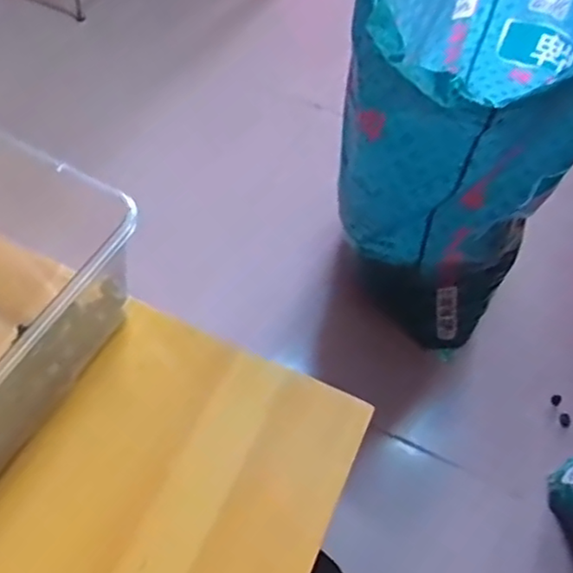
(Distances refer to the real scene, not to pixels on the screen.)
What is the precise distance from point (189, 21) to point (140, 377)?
1.09 meters

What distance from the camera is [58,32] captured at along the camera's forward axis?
146.6 cm

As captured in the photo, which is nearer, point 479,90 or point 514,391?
point 479,90

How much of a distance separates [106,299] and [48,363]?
0.06 meters

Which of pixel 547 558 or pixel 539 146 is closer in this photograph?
pixel 539 146

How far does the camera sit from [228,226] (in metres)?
1.20

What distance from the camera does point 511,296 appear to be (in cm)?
141.1

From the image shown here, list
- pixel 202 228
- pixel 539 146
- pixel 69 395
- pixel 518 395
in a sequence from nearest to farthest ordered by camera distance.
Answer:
pixel 69 395 → pixel 539 146 → pixel 202 228 → pixel 518 395

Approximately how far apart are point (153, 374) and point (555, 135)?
1.595 feet

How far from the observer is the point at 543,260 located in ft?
4.71

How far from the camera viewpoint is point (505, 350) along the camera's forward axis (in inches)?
54.38

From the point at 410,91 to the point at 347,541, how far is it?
728 millimetres

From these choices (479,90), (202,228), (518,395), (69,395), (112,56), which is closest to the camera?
(69,395)

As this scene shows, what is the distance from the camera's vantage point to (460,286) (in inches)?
39.38

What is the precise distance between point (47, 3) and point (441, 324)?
115.7 cm

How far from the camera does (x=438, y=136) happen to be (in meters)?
0.67

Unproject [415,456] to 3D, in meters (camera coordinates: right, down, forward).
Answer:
(0.204, 0.264, 1.028)

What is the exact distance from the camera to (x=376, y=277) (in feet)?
3.34

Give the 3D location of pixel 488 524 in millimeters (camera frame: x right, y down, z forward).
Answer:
(309, 362, 1008)

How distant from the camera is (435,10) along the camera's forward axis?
0.77 metres

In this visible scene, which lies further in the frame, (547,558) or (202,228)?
(202,228)

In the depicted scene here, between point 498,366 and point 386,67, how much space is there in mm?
917

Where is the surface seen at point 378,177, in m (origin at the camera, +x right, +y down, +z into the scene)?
(0.114, -0.136, 0.781)
